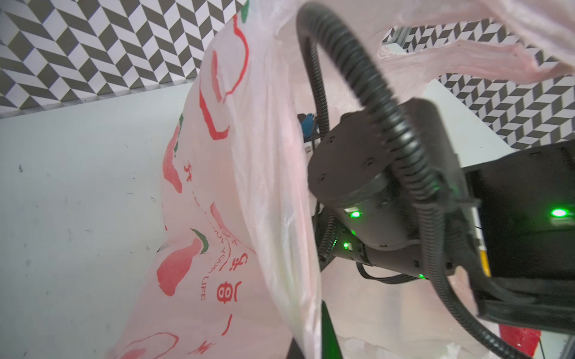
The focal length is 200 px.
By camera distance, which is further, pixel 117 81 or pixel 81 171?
pixel 117 81

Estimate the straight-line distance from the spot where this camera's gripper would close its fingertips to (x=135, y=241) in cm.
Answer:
26.6

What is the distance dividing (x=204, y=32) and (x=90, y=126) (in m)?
0.248

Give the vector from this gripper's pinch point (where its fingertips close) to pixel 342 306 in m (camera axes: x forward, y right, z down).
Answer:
(0.175, 0.060, 0.100)

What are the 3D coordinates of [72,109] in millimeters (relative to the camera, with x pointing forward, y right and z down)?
(334, -375, -119)

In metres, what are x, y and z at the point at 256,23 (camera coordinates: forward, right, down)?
(0.086, -0.018, -0.065)

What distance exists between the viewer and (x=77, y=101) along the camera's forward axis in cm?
36.0

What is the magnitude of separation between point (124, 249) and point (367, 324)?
323 millimetres

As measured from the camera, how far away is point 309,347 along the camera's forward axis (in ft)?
0.210

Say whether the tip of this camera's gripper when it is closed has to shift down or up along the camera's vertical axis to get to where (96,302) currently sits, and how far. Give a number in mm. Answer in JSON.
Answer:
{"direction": "down", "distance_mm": 70}

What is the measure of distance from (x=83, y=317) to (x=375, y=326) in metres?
0.340

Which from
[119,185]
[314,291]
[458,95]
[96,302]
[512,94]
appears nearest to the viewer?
[314,291]

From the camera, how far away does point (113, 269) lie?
240mm

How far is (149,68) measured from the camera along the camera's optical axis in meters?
0.381

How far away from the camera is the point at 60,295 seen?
22.1cm

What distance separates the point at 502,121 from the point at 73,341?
90.1 cm

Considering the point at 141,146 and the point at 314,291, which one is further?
the point at 141,146

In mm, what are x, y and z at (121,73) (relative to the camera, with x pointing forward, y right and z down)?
(365, -321, -192)

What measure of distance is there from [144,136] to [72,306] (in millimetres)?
230

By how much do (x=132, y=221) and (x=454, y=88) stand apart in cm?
82.9

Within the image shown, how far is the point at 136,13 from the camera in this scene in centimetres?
32.1

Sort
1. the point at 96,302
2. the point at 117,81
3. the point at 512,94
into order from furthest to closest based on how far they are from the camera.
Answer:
the point at 512,94 → the point at 117,81 → the point at 96,302

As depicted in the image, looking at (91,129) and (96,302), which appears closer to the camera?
(96,302)

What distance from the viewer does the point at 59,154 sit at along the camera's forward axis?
299 millimetres

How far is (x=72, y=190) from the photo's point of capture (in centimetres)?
27.7

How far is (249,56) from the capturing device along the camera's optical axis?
0.084 metres

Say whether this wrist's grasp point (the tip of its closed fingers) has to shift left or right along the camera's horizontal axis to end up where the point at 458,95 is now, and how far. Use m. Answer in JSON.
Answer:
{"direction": "right", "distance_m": 0.480}
